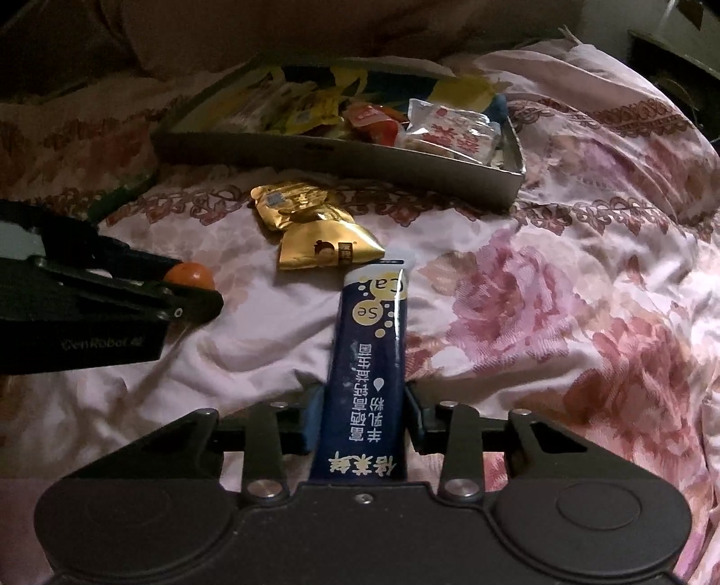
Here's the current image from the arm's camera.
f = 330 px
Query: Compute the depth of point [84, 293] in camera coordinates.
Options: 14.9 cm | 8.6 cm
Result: 8.6 cm
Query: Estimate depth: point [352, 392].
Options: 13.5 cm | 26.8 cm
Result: 13.5 cm
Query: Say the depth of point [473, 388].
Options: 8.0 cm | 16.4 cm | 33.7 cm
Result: 16.4 cm
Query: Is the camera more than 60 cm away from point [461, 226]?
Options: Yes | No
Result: No
